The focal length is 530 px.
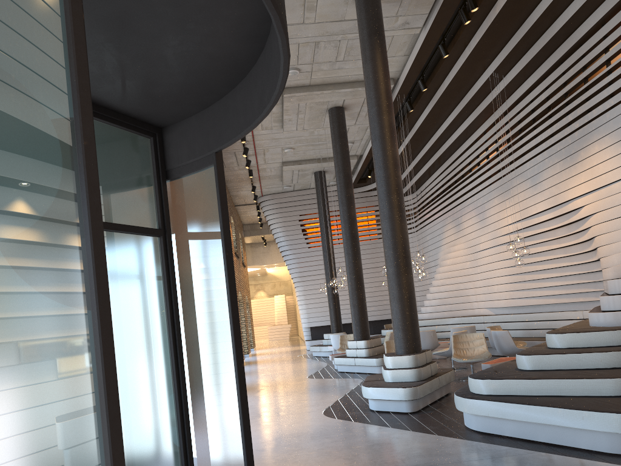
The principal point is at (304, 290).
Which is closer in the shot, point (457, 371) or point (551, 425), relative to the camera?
point (551, 425)

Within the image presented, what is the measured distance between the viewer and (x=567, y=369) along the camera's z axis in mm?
5519

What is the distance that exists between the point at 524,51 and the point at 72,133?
10.2 meters

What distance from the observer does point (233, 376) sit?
3238mm

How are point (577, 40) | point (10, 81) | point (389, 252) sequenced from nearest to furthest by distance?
point (10, 81)
point (389, 252)
point (577, 40)

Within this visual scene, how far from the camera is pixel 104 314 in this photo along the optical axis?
3.13 ft

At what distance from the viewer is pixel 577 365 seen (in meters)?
5.46

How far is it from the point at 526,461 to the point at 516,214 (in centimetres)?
787

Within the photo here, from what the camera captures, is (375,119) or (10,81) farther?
(375,119)

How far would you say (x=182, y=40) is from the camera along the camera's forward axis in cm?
245

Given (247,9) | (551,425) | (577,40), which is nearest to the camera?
(247,9)

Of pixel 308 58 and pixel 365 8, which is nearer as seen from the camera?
pixel 365 8

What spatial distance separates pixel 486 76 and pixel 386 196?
4672 millimetres

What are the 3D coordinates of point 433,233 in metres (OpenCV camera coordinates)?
(4.15, -1.85, 17.21)

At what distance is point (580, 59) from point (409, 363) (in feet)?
19.1

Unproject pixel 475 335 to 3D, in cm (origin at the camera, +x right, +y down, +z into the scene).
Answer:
(306, 80, 957)

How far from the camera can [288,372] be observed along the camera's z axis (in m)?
13.6

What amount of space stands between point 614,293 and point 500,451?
8.97ft

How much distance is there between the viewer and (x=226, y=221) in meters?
3.23

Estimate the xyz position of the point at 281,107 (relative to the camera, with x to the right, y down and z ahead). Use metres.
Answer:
(-0.53, -4.17, 12.13)

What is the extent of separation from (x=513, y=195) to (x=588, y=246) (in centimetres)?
239

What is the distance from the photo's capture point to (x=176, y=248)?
3496 millimetres

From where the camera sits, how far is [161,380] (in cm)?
327
